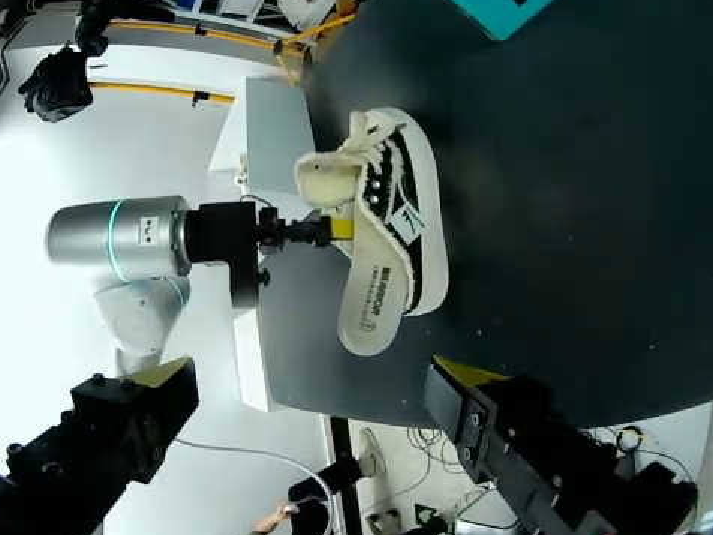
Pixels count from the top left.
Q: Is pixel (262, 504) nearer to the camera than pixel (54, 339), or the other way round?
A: Pixel (54, 339)
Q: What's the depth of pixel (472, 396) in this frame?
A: About 2.9 in
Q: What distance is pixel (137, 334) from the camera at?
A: About 12.3 in
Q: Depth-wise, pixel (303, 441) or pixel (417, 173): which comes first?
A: Pixel (417, 173)
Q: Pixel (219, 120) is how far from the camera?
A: About 71.3 in
